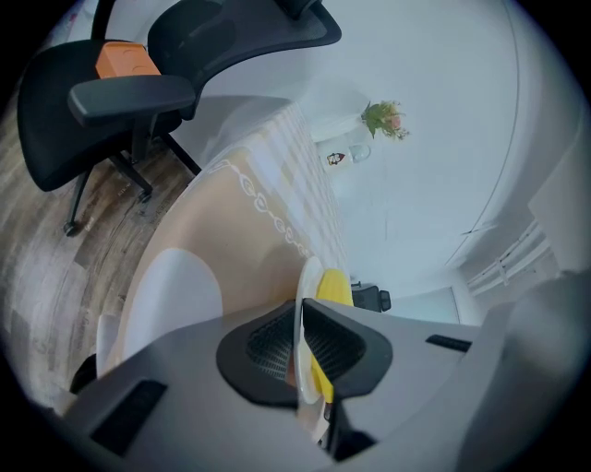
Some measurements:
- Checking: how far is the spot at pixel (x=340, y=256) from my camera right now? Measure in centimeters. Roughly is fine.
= 44
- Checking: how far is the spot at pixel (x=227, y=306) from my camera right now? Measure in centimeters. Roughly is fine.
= 7
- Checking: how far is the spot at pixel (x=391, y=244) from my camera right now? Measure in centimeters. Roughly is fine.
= 125
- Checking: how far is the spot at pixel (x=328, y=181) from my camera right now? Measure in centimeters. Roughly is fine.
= 63
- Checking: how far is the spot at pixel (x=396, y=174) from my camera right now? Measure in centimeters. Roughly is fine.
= 70
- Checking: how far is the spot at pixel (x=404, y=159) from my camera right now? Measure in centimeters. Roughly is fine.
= 62
